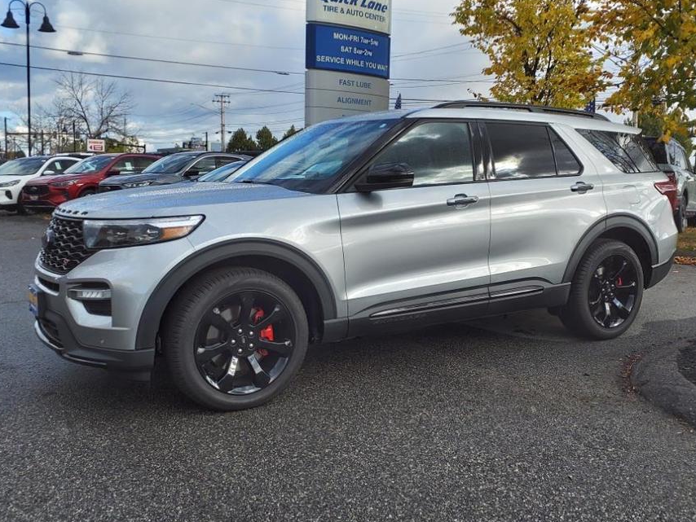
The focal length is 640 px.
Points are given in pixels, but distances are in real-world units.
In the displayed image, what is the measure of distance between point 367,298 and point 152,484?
163 centimetres

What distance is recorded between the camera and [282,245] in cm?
357

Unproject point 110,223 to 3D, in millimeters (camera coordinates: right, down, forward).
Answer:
(-1214, -191, 3297)

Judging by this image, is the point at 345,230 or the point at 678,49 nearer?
the point at 345,230

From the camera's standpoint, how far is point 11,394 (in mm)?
3840

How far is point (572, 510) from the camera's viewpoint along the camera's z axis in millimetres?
2562

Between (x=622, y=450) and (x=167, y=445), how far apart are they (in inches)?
87.4

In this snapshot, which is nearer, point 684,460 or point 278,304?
point 684,460

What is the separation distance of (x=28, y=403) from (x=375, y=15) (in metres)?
13.2

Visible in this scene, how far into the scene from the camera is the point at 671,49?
8.46 meters

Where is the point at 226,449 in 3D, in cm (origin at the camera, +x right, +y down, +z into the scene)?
(-59, 92, 312)

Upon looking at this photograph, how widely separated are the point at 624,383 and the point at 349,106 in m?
11.4

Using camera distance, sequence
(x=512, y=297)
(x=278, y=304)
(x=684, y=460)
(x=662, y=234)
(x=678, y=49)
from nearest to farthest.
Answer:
(x=684, y=460), (x=278, y=304), (x=512, y=297), (x=662, y=234), (x=678, y=49)

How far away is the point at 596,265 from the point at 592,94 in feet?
28.5

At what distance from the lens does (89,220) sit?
3369 mm

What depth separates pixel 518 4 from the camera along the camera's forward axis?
13917 mm

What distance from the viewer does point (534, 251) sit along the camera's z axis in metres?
4.56

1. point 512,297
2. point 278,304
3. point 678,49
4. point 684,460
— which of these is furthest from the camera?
point 678,49

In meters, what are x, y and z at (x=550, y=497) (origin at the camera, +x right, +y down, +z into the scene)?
(0.84, 0.99, 2.66)

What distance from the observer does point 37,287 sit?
368 centimetres

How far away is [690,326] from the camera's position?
5.63 meters

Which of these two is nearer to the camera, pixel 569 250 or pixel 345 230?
pixel 345 230

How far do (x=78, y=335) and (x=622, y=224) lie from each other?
396 centimetres
